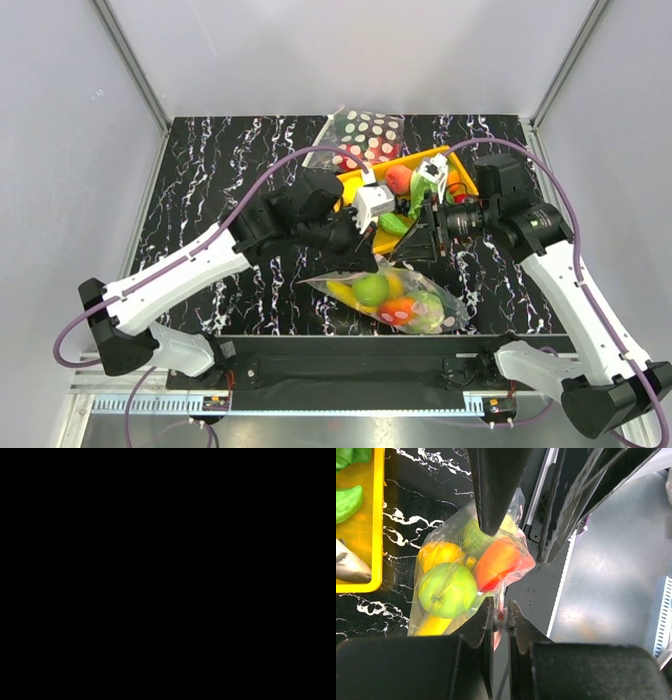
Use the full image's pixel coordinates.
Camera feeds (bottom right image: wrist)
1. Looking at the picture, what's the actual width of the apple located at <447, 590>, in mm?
Maybe 78 mm.
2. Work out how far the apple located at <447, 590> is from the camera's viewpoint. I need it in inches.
The depth is 10.3 in.
